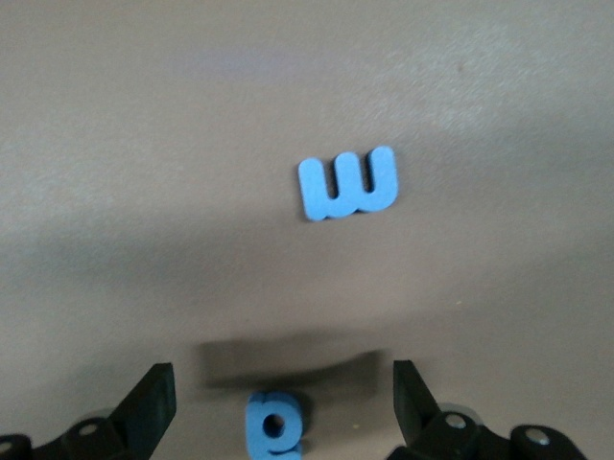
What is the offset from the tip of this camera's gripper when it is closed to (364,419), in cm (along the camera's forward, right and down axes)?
(0.2, 3.5, 2.5)

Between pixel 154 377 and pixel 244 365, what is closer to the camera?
pixel 154 377

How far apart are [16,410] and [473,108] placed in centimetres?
23.4

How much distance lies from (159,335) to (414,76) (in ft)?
0.493

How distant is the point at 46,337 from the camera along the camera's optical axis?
0.159 m

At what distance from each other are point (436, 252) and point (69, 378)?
0.553ft

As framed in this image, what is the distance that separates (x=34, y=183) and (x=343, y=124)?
128mm

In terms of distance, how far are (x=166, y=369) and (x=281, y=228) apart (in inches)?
2.78

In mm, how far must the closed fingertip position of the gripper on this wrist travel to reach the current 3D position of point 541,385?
115

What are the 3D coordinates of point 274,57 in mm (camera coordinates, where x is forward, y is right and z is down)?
(143, -13, -68)

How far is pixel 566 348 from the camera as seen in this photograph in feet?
0.529

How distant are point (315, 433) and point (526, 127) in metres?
0.159

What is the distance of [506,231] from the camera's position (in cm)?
15.4

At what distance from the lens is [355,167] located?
143mm

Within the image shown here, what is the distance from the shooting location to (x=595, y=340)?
16.1 centimetres

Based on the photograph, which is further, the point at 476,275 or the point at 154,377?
the point at 476,275

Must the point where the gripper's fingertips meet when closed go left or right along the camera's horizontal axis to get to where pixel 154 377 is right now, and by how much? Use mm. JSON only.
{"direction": "left", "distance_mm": 45}

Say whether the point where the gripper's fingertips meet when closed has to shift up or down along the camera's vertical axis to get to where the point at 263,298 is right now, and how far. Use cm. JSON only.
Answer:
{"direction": "up", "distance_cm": 3.1}

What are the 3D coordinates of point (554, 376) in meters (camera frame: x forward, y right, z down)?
(0.163, 0.109, 0.064)

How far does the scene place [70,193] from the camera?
0.150 metres

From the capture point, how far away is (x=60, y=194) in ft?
0.493

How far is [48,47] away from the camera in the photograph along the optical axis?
14.2 centimetres

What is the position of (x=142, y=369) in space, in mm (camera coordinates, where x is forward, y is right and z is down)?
(161, -73, 60)

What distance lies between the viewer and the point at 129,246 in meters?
0.153
